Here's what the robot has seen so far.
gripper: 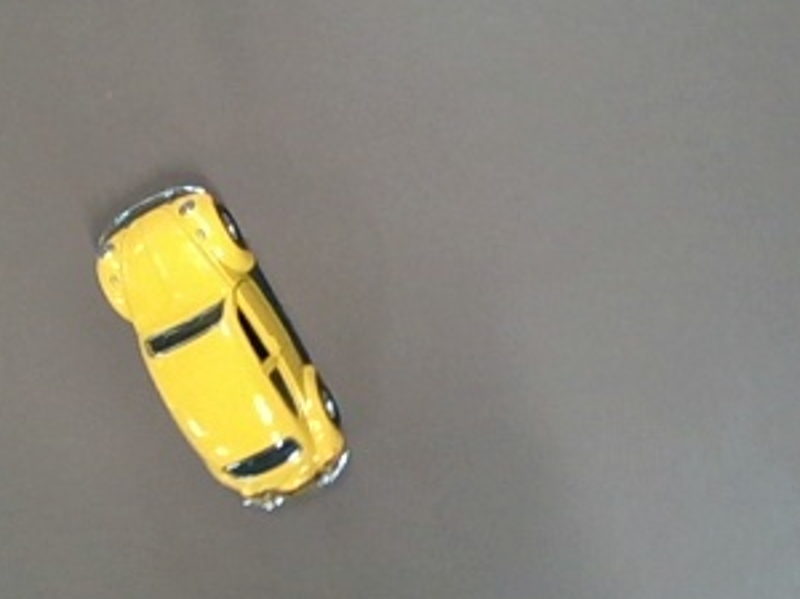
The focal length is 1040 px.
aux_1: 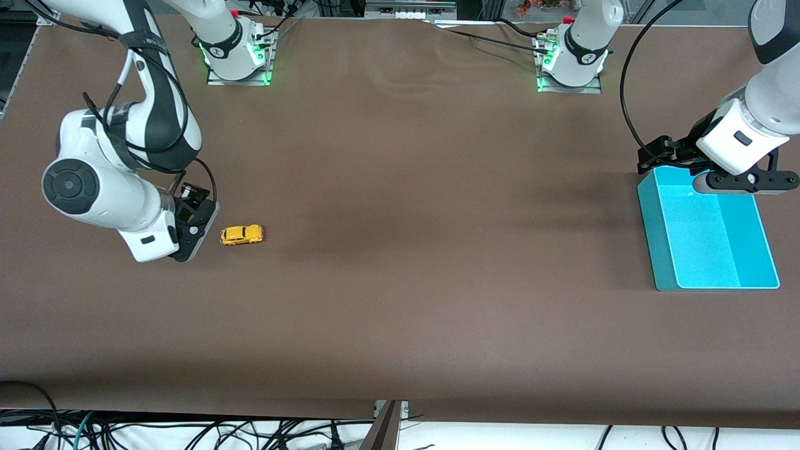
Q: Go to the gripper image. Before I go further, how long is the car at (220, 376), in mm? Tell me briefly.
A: About 109 millimetres, I think.
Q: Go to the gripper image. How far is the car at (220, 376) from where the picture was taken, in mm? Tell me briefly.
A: Close to 319 millimetres.
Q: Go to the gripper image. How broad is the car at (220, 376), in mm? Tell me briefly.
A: I'd put it at 48 millimetres.
